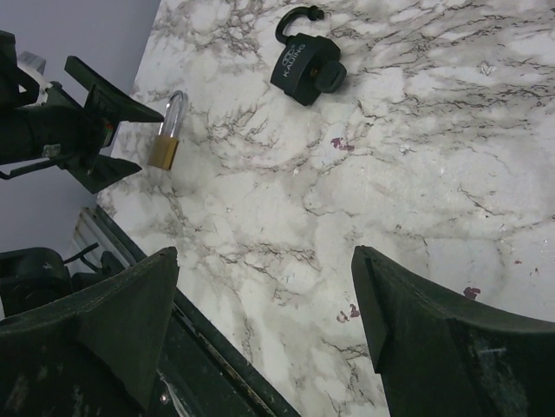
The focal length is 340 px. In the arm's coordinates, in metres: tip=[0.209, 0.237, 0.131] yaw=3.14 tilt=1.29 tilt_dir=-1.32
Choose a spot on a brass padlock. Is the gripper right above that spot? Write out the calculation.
Brass padlock: pixel (165, 143)
Spot straight below the gripper: (389, 279)
Offset right in the image ≈ -0.294 m
Offset up in the image ≈ 0.214 m
Image right, in the arm's axes = (cos(yaw), sin(yaw)) = (cos(3.14), sin(3.14)) = (-1.000, 0.002)
Image up, in the arm's axes = (-sin(yaw), cos(yaw)) = (-0.002, -1.000)
Move = offset right · image right + offset up · image up = -0.294 · (-1.000, 0.002) + 0.214 · (-0.002, -1.000) = (0.294, -0.215) m
Goal = tip + move = (0.209, 0.237) + (0.294, -0.215) = (0.503, 0.022) m
Distance to move = √(0.294² + (-0.215)²) = 0.364 m
Lined up (within 0.02 m)? 0.364 ≥ 0.02, so no
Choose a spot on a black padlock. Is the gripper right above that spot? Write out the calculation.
Black padlock: pixel (303, 65)
Spot straight below the gripper: (389, 279)
Offset right in the image ≈ -0.036 m
Offset up in the image ≈ 0.178 m
Image right, in the arm's axes = (cos(yaw), sin(yaw)) = (cos(3.14), sin(3.14)) = (-1.000, 0.002)
Image up, in the arm's axes = (-sin(yaw), cos(yaw)) = (-0.002, -1.000)
Move = offset right · image right + offset up · image up = -0.036 · (-1.000, 0.002) + 0.178 · (-0.002, -1.000) = (0.036, -0.178) m
Goal = tip + move = (0.209, 0.237) + (0.036, -0.178) = (0.245, 0.059) m
Distance to move = √(0.036² + (-0.178)²) = 0.182 m
Lined up (within 0.02 m)? 0.182 ≥ 0.02, so no
